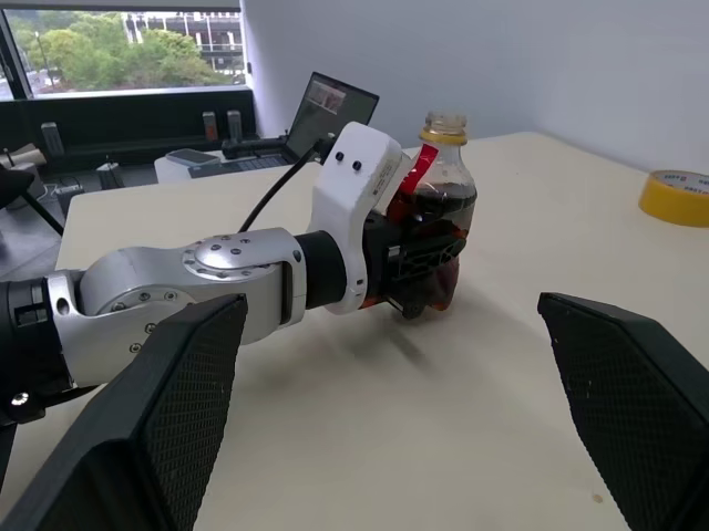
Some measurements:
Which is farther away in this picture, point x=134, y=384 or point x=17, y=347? point x=17, y=347
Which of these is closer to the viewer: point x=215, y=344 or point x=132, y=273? point x=215, y=344
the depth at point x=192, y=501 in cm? 7.0
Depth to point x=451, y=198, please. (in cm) 30.9
